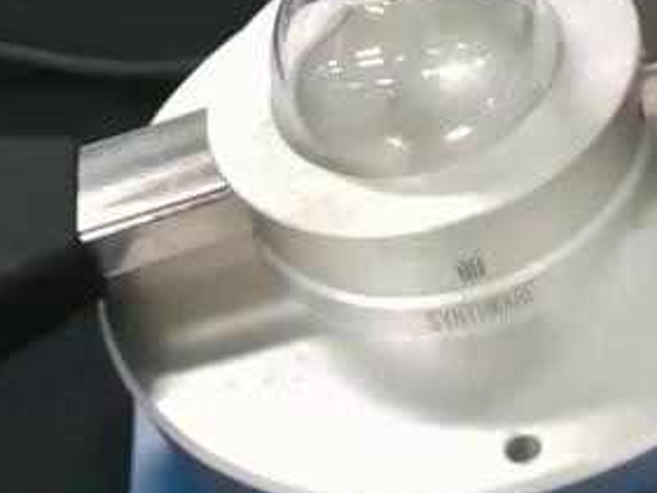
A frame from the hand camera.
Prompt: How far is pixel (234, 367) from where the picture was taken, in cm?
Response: 26.9

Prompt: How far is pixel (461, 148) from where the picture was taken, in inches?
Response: 9.3

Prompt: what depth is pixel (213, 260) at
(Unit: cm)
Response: 27.5

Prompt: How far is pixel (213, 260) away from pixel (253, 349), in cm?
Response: 1.9

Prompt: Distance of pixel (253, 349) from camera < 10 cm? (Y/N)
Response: N

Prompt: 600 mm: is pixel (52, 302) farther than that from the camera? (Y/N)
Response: N

